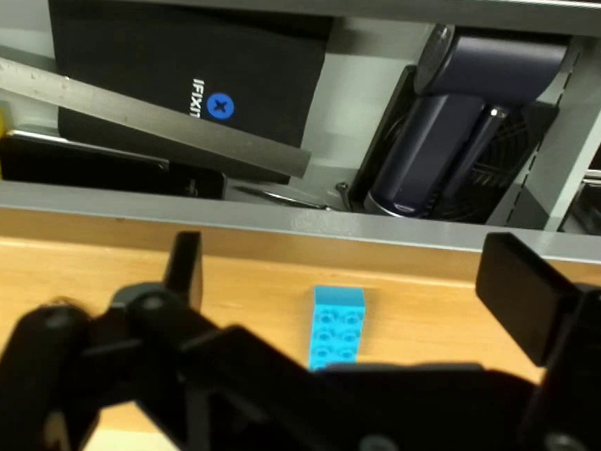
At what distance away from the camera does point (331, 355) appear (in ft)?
1.21

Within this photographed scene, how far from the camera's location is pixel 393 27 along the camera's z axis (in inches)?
15.64

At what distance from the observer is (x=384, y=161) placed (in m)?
0.46

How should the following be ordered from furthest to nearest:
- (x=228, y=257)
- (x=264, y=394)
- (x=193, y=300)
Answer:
1. (x=228, y=257)
2. (x=193, y=300)
3. (x=264, y=394)

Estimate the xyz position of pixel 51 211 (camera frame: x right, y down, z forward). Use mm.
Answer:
(-190, -11, 374)

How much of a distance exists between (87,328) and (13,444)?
0.03 metres

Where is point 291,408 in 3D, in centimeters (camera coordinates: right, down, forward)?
(-0.1, 2.7, 7.5)

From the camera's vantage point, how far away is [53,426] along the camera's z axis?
7.7cm

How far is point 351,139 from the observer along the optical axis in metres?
0.46

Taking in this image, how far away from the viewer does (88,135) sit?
43.2 cm

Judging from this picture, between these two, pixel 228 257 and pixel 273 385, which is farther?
pixel 228 257

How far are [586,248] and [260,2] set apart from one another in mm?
293

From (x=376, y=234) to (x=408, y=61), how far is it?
14.2 centimetres

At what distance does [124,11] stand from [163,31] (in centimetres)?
3.1

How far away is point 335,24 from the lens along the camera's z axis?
395 mm

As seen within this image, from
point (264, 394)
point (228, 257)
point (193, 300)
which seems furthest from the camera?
point (228, 257)

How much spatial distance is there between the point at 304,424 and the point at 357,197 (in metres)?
0.41

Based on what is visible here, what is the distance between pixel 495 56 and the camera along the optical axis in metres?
0.36

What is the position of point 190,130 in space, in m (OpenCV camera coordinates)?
(-0.091, -0.079, 0.416)

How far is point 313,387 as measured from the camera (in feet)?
0.26

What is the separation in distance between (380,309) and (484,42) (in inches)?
7.63

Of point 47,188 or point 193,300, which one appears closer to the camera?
point 193,300

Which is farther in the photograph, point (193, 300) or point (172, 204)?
point (172, 204)
